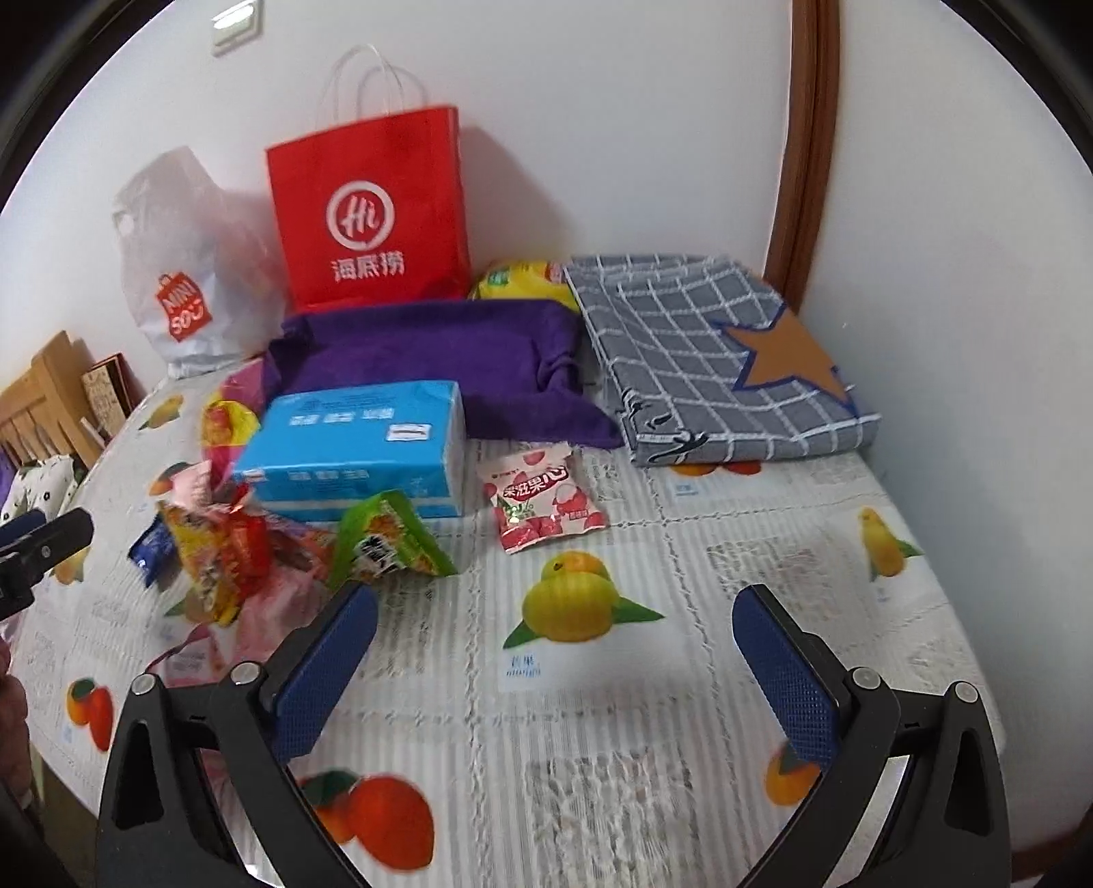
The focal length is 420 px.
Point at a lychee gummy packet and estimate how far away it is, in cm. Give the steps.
Position in the image: (537, 497)
Edge pixels: (493, 508), (581, 484)
Apparent span = √((581 - 493)² + (508 - 484)²) = 91 px
Actual span ≈ 5.7 cm
Depth = focal length × actual span / apparent span = 420 × 5.7 / 91 = 26.3 cm
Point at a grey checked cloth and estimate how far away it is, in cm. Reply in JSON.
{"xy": [654, 313], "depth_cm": 44.4}
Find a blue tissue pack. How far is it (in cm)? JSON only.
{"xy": [332, 448], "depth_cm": 23.3}
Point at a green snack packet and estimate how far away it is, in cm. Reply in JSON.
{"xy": [381, 535], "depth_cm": 19.7}
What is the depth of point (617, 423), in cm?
33.5
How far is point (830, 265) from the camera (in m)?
0.450
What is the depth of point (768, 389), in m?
0.354
